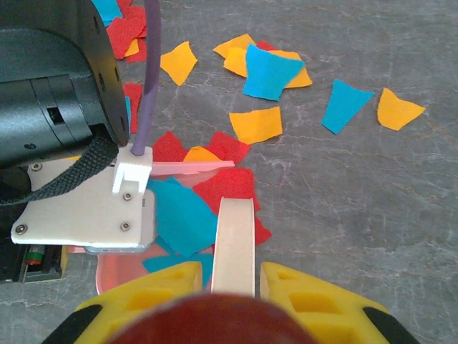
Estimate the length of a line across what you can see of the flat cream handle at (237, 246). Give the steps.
Real size ≈ 2.2 cm
Endpoints: (215, 245), (254, 247)
Apparent size = √((254 − 215)² + (247 − 245)²) = 39 px
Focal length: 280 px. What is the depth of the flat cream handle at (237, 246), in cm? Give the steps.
Depth = focal length × real size / apparent size = 280 × 2.2 / 39 = 15.8 cm
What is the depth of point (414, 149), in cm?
30.2
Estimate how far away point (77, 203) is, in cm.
16.7
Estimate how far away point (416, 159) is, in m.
0.298
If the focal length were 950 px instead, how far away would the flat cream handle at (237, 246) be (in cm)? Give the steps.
Depth = focal length × real size / apparent size = 950 × 2.2 / 39 = 53.6 cm
